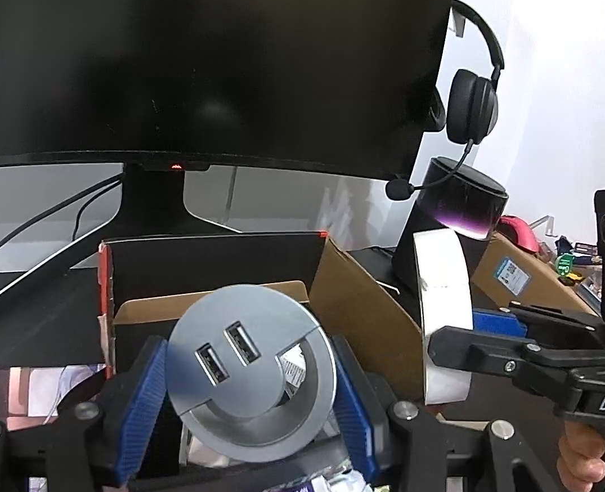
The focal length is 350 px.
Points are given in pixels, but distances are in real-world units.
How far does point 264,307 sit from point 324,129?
0.298m

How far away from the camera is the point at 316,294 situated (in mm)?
403

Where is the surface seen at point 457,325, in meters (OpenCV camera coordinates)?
(0.075, 0.036, 0.150)

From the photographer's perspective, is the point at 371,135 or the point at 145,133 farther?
the point at 371,135

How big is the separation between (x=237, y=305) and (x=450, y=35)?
2.261 ft

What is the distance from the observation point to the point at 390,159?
428 mm

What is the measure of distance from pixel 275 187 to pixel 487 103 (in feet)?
1.350

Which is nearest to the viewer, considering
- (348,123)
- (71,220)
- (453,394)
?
(453,394)

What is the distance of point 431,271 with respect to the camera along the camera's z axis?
0.159 metres

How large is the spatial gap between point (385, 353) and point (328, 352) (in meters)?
0.230

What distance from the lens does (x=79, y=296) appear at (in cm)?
33.4

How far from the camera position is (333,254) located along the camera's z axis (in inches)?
14.70

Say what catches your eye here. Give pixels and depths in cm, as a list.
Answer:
- open black-and-brown cardboard box (355, 323): 34.4 cm
- round silver USB hub disc (249, 375): 10.0 cm

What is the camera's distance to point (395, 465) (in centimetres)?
6.5

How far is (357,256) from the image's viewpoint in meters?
0.595

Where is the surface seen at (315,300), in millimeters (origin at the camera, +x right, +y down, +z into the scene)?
(16, 63, 403)

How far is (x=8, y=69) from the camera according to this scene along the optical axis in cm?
17.3

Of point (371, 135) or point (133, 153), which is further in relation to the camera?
point (371, 135)
